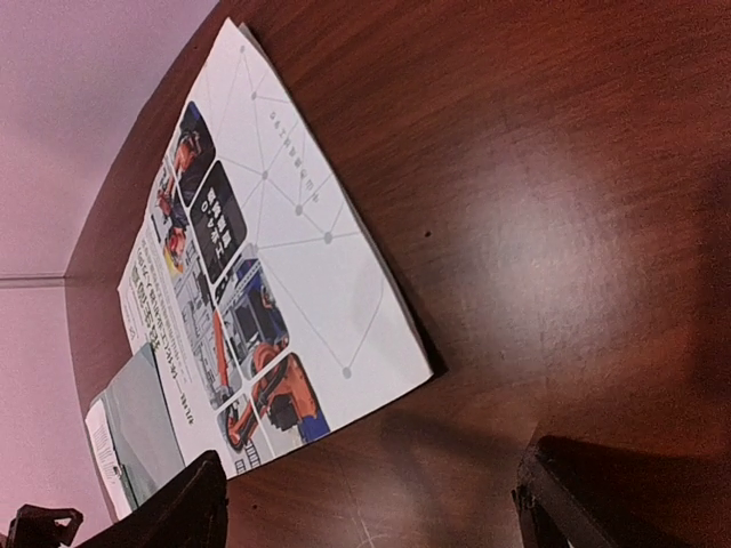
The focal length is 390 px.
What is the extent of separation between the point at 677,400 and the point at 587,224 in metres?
0.054

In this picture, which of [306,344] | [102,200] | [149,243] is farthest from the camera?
[102,200]

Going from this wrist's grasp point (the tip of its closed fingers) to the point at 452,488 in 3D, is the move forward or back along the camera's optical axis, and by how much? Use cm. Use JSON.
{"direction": "forward", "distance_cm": 2.7}

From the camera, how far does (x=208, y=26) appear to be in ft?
0.765

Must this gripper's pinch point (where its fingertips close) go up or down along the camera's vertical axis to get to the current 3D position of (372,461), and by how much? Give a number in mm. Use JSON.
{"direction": "down", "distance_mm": 23}

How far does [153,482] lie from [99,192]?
0.373 meters

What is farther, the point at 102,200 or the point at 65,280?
the point at 65,280

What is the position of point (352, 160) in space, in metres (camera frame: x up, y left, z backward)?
(0.043, 0.006, -0.146)

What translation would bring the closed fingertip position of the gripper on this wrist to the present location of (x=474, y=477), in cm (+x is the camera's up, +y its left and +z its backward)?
(-1.6, -3.5, -2.2)

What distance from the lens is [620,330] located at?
0.088 m

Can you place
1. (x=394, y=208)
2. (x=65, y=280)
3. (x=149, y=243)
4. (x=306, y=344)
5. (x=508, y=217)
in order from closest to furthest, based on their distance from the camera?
(x=508, y=217) → (x=394, y=208) → (x=306, y=344) → (x=149, y=243) → (x=65, y=280)

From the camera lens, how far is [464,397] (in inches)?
4.66

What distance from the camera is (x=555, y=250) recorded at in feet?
0.326

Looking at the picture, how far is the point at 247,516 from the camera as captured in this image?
210mm

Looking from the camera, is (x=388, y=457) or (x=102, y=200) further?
(x=102, y=200)

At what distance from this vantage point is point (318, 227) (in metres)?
0.157

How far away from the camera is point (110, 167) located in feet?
1.296

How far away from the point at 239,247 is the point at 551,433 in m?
0.166

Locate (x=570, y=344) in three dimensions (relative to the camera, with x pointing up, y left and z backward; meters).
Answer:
(-0.020, -0.056, -0.097)

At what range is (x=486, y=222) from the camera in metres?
0.113

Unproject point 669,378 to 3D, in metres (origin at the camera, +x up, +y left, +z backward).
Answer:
(-0.028, -0.079, -0.078)

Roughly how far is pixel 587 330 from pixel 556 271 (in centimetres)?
1.9

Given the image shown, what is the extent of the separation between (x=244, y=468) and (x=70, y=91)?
1.146 ft

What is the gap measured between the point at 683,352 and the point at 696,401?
0.014 metres

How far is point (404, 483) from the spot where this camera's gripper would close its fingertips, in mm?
50

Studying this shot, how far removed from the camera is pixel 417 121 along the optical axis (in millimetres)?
128

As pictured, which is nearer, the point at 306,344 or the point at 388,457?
the point at 388,457
